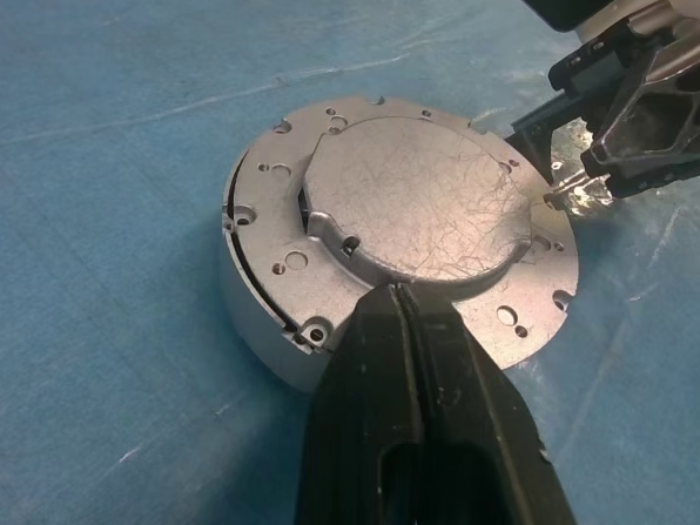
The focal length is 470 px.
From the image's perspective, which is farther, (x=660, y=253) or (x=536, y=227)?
(x=660, y=253)

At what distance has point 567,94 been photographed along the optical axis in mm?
170

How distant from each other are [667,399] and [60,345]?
0.199m

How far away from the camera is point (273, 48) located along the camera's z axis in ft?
0.755

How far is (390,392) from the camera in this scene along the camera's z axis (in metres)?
0.063

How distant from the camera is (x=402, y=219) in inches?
4.42

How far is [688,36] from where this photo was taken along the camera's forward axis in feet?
0.435

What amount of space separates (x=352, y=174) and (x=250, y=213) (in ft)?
0.090

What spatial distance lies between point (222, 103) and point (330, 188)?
0.339 ft

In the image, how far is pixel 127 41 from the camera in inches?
7.89

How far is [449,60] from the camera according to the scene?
274mm

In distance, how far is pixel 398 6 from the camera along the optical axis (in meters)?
0.301

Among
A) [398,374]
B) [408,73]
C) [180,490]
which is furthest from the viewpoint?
[408,73]

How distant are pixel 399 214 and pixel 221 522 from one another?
0.273ft

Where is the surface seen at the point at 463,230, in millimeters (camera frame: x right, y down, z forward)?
(28, -8, 115)

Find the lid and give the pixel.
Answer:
(421, 202)

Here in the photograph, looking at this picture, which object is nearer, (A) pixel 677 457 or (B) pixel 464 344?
(B) pixel 464 344

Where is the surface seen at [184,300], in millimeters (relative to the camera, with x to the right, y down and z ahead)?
(-48, 11, 136)
